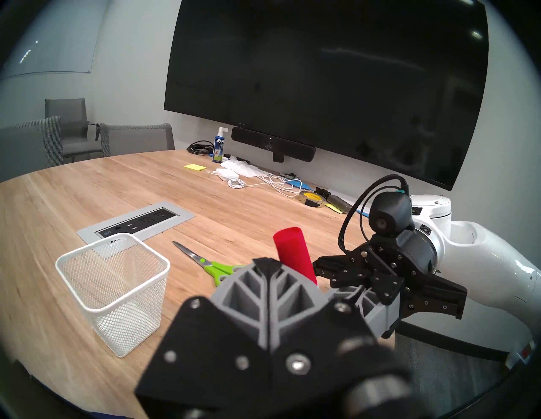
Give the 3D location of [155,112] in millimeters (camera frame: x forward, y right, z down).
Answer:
(1440, -862, -718)

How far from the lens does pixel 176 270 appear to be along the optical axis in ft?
1.16

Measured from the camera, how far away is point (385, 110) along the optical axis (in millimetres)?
805

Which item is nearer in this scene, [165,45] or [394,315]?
[394,315]

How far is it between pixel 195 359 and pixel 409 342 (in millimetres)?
1657

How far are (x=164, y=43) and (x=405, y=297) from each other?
185.4 centimetres

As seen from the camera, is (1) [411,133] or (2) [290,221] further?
(1) [411,133]

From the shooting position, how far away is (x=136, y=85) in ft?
4.72

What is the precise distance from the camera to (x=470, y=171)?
0.80 meters

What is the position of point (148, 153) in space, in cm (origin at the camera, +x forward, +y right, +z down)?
(98.6, -61.1, -27.6)

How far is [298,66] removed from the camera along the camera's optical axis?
0.89 m

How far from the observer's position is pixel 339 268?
20.8 centimetres

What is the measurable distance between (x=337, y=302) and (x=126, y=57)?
7.259ft

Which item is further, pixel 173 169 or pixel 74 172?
pixel 173 169

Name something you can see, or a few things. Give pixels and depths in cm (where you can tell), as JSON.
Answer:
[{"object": "screen", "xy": [322, 72], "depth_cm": 86.3}, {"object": "holder", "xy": [117, 293]}]

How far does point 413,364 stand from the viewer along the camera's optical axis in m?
0.99

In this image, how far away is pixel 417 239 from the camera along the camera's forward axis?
19.5 cm

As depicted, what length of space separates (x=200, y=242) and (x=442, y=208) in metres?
0.43
